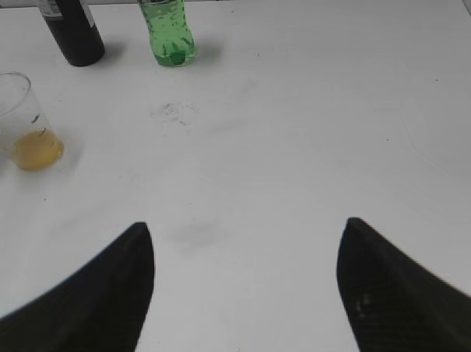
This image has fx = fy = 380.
Q1. What distance is the cup @ (x=29, y=141) from the robot's fingertips?
A1. around 383mm

